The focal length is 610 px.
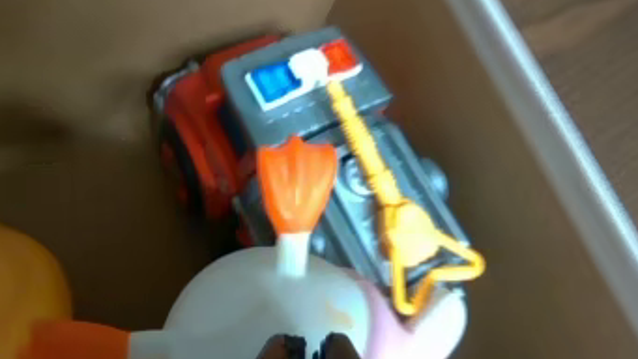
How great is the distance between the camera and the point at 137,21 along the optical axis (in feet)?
0.559

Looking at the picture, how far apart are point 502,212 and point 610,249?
0.104 feet

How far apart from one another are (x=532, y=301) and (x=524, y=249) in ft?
0.049

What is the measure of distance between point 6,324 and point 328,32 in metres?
0.104

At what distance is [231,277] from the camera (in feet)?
0.382

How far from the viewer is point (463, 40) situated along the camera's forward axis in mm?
158

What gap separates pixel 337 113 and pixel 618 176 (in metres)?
0.175

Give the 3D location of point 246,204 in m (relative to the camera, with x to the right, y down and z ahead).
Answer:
(-0.018, 0.006, 0.152)

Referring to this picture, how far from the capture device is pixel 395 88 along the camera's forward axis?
190 mm

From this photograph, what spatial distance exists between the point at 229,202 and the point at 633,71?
228 mm

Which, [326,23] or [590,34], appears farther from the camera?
[590,34]

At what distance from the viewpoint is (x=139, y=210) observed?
20.8 centimetres

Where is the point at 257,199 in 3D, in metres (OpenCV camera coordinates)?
(-0.015, 0.005, 0.151)

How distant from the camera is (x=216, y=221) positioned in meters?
0.171

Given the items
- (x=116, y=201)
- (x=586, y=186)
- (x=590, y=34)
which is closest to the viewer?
(x=586, y=186)

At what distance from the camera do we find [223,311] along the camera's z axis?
4.40 inches

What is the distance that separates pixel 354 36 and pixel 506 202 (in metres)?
0.075

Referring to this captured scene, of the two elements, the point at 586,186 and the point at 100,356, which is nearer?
the point at 100,356

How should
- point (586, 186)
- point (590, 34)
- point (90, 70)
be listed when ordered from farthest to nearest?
1. point (590, 34)
2. point (90, 70)
3. point (586, 186)

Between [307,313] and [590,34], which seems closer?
[307,313]

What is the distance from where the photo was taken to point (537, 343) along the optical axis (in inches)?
6.67

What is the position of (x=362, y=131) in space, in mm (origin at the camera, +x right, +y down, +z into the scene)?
(10, -12, 147)

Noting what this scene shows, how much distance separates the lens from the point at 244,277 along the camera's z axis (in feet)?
0.380
